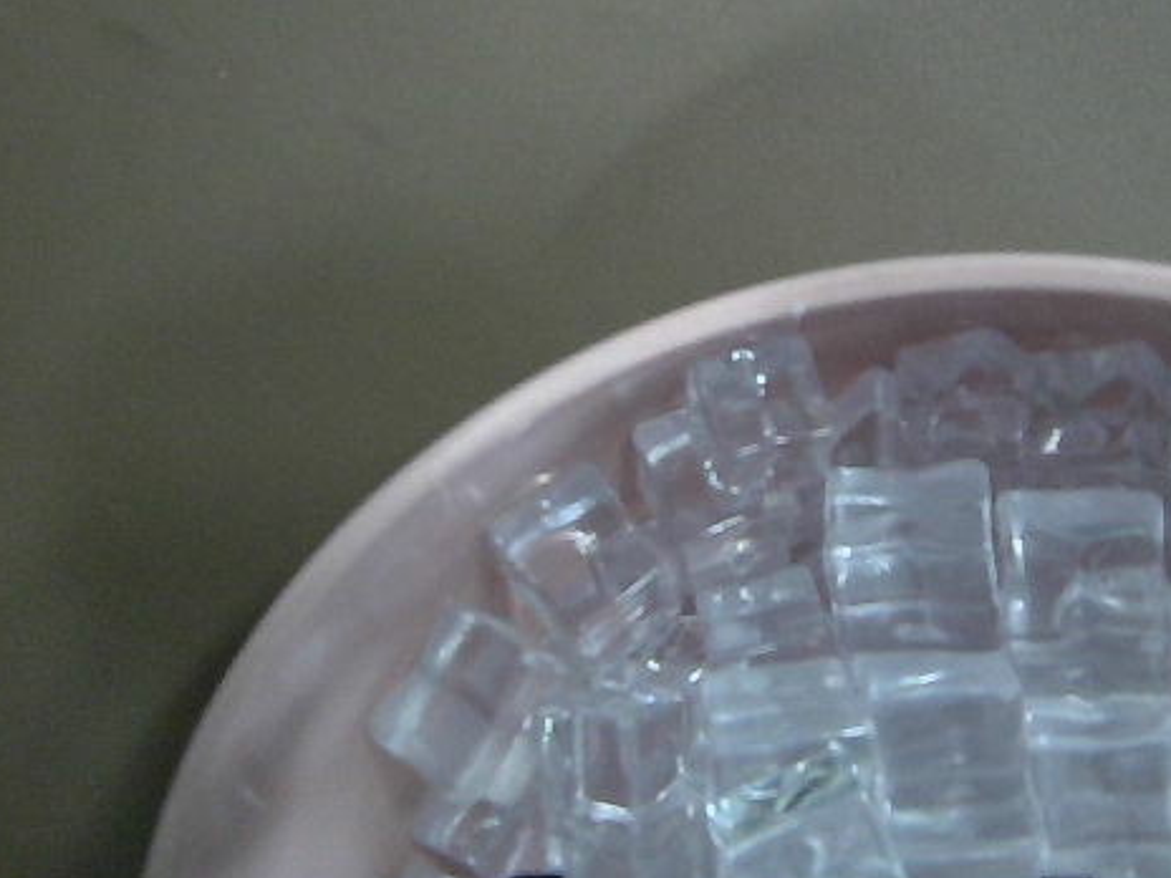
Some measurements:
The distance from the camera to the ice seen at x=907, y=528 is 168 mm.
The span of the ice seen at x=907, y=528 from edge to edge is 23 mm.
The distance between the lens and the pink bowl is 164 mm.
